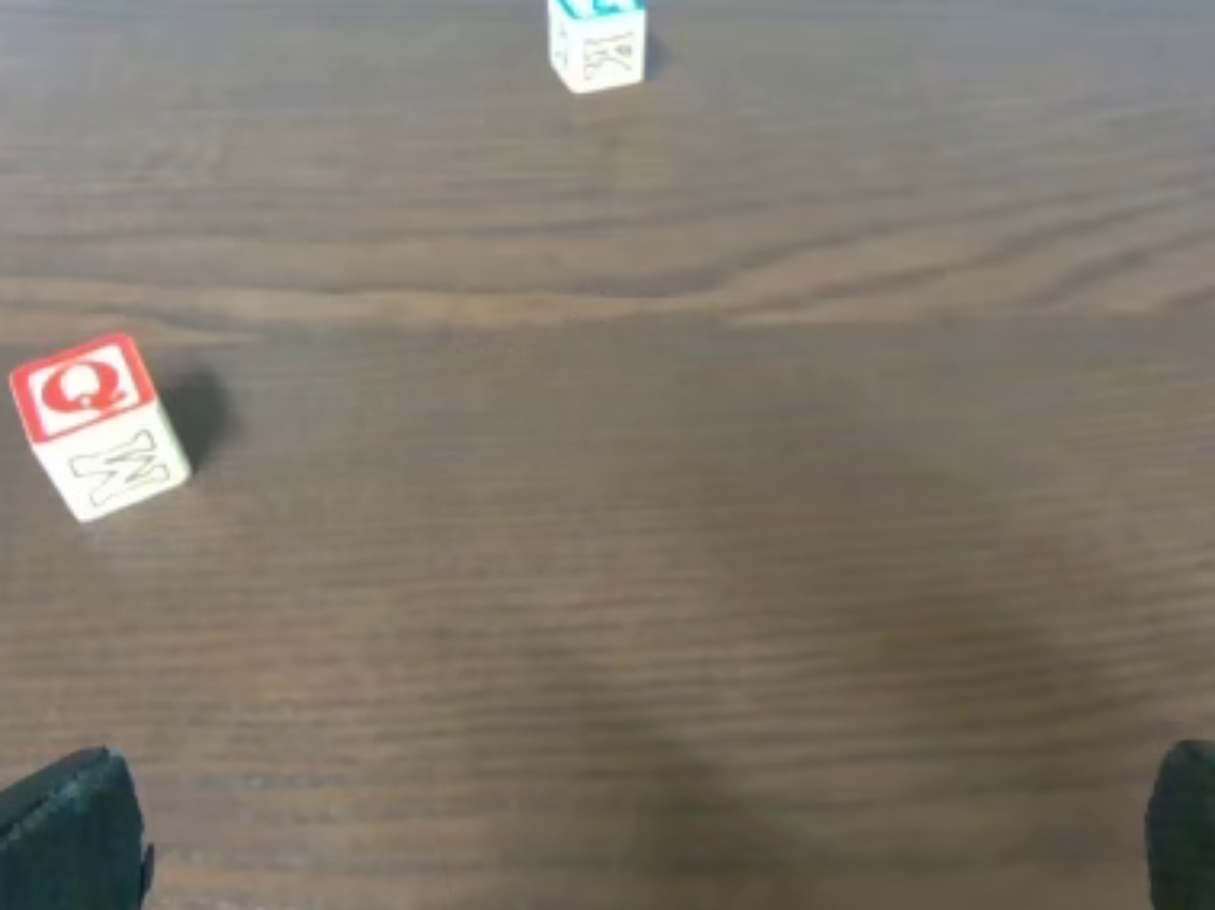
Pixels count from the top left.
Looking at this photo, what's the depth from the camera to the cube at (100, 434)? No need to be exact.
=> About 10 inches
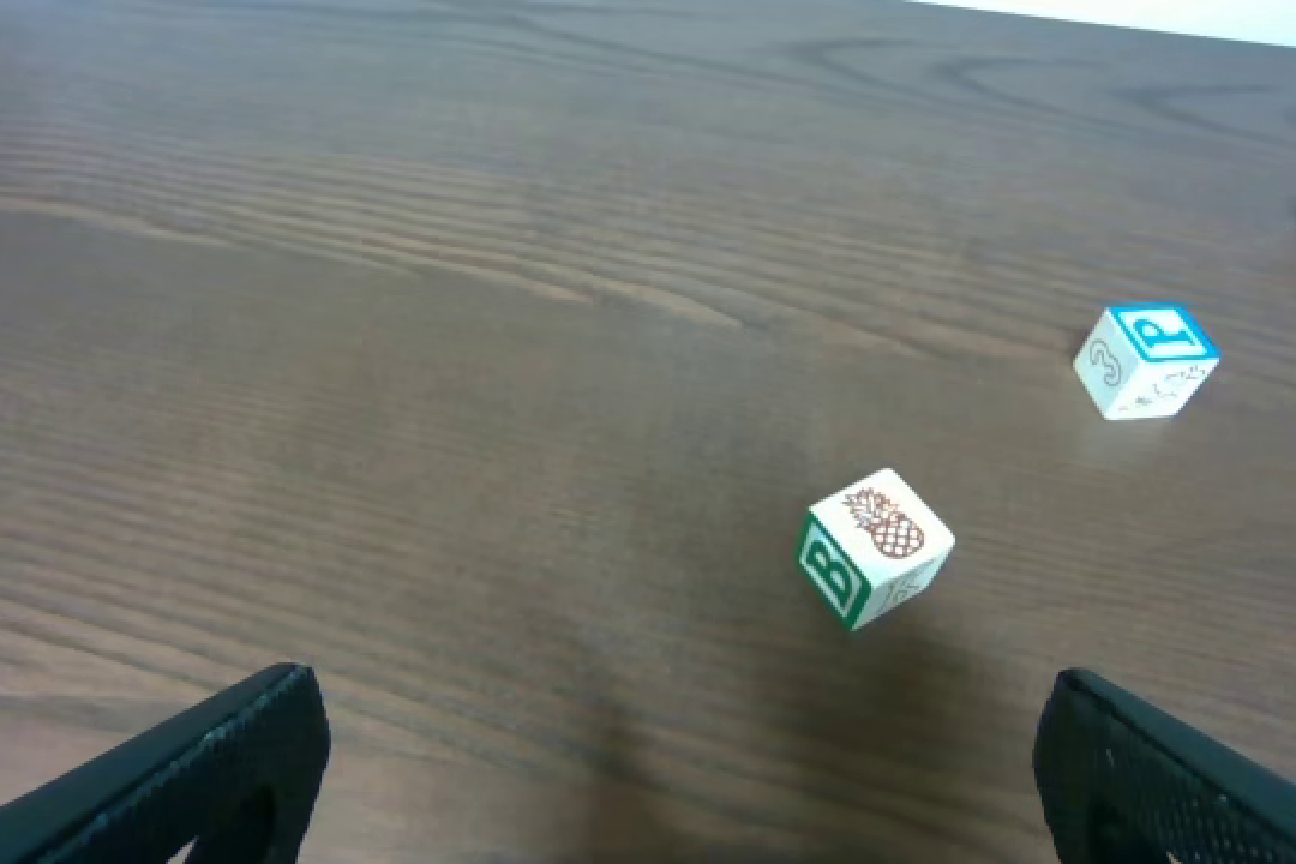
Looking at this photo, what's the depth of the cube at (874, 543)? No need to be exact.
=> About 8 inches
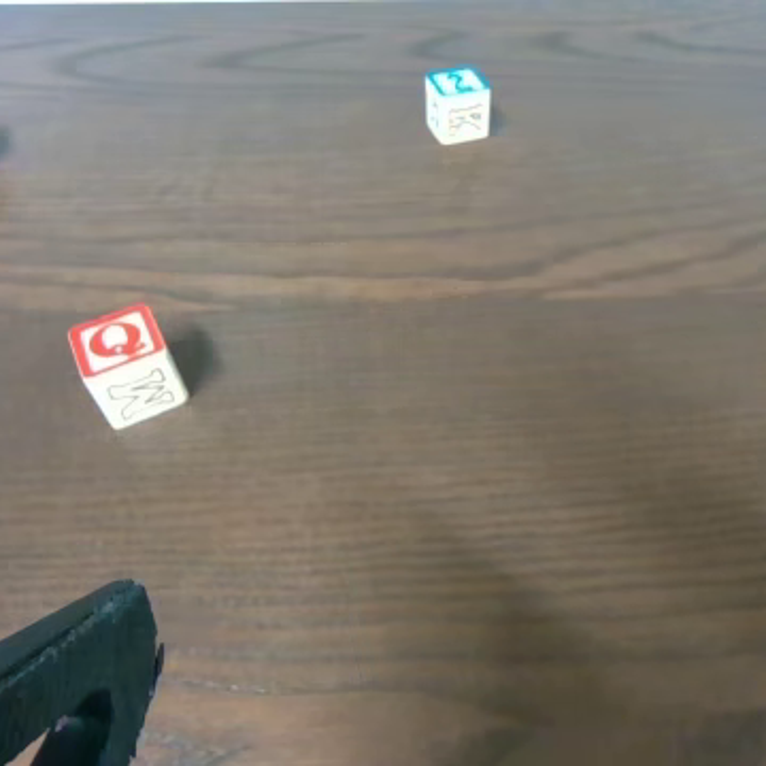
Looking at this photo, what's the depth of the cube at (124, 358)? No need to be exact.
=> About 10 inches
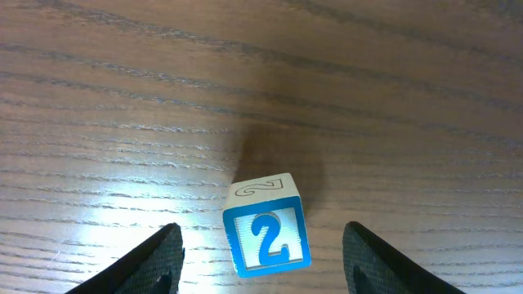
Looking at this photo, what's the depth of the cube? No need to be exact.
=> About 4 inches
